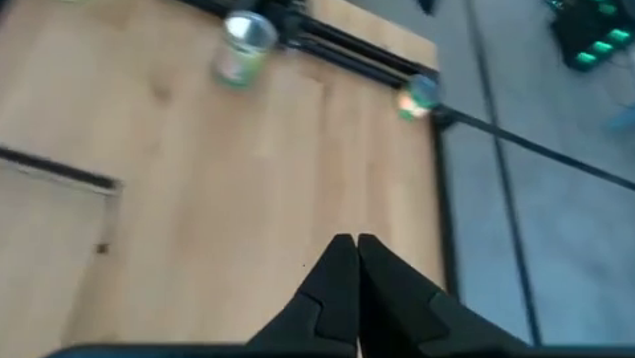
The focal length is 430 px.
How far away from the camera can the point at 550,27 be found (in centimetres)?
346.3

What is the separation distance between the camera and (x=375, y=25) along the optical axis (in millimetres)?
926

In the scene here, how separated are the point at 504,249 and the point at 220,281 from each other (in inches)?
72.68

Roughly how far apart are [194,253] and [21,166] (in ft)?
0.77

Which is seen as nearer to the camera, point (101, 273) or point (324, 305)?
point (324, 305)

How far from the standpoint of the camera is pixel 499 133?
8.127 feet

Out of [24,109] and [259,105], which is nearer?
[24,109]

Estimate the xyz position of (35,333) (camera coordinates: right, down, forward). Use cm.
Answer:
(-21.0, 11.5, 30.8)

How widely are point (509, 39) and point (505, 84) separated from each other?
1.700ft

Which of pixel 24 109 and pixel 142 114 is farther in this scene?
pixel 142 114

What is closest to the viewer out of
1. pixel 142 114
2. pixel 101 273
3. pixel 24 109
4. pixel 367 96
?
pixel 101 273

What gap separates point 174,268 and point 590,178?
287.8 centimetres

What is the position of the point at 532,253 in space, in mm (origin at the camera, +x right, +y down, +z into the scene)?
(1057, 370, 2144)

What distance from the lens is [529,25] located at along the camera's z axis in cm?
330.6

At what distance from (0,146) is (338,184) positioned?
0.47 m

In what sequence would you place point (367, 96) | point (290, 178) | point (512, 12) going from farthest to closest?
point (512, 12), point (367, 96), point (290, 178)

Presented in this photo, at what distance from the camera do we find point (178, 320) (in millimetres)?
496

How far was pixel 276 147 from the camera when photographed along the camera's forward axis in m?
0.67

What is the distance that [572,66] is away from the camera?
3325 millimetres

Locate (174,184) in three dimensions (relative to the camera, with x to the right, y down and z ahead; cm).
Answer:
(-19.1, 0.8, 56.7)

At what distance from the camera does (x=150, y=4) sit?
681mm

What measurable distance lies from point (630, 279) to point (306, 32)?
8.289 feet

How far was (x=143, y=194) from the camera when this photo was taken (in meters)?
0.54
